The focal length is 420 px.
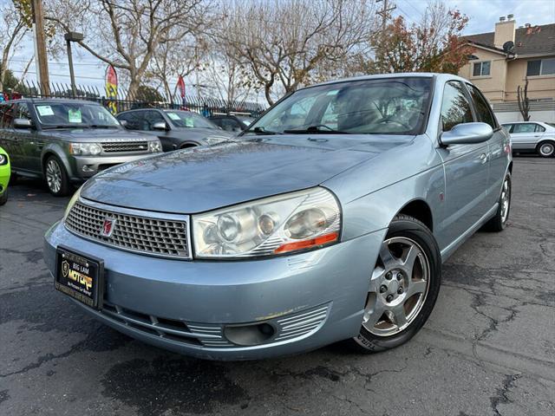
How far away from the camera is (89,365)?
7.48ft

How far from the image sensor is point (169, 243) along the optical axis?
5.96 feet

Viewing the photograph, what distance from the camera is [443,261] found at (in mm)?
2883

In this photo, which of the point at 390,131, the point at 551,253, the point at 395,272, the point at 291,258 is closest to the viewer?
the point at 291,258

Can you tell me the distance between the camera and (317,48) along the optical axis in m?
20.1

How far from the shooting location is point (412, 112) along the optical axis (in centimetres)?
289

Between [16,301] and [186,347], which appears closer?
[186,347]

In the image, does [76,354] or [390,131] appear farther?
[390,131]

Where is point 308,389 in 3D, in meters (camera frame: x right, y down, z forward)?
(0.15, 0.88, 2.04)

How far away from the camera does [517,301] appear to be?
9.83ft

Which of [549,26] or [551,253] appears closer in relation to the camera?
[551,253]

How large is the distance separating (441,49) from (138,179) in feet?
78.0

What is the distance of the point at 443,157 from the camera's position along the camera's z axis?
2.71 metres

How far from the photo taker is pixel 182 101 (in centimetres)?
1898

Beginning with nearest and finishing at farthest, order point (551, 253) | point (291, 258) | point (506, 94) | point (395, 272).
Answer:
point (291, 258) < point (395, 272) < point (551, 253) < point (506, 94)

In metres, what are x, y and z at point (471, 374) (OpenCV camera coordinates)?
(0.98, 0.84, 2.13)

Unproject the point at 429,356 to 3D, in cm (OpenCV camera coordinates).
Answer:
(83, 81, 230)

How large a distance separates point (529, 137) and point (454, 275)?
1696cm

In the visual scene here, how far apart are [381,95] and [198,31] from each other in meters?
20.5

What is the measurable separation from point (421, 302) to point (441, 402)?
62cm

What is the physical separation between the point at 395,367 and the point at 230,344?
97 centimetres

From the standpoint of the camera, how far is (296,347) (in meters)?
1.81

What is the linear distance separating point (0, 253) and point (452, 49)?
23.4 metres
